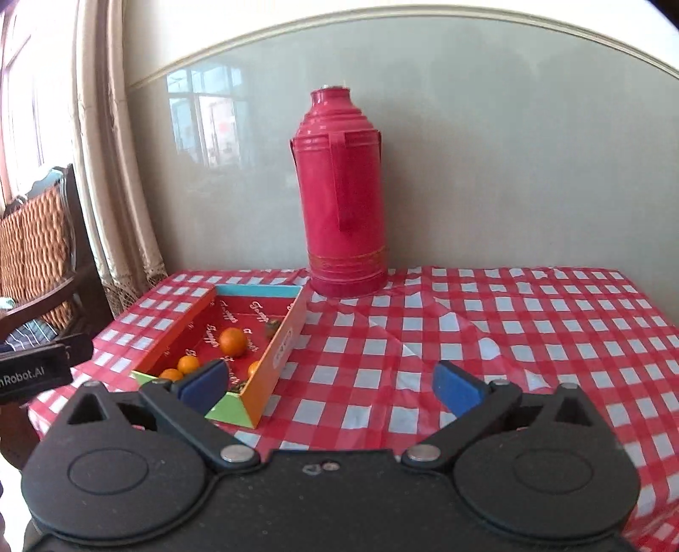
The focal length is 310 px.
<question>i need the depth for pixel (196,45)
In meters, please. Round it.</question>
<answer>It's roughly 0.51 m from the lens.</answer>
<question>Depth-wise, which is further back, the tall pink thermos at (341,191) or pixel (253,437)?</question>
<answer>the tall pink thermos at (341,191)</answer>
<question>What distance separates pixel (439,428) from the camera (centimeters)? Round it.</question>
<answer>It's 29 cm away.</answer>
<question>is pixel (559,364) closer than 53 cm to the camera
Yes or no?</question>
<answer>yes</answer>
